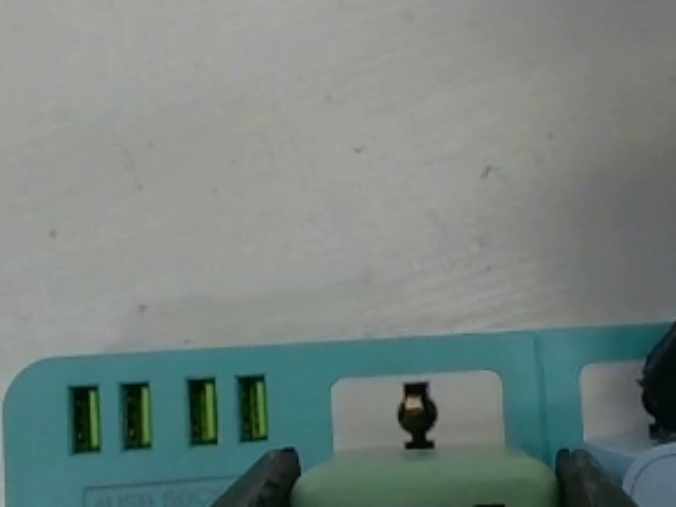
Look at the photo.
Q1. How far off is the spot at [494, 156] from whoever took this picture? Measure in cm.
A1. Looks like 22.4 cm.

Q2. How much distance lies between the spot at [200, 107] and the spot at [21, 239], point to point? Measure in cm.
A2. I get 5.3 cm.

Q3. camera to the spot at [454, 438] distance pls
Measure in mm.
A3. Somewhere near 171 mm.

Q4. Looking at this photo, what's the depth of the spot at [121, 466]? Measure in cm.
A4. The depth is 17.5 cm.

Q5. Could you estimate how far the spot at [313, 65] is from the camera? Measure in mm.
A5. 233 mm, roughly.

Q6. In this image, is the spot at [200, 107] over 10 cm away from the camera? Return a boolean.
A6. true

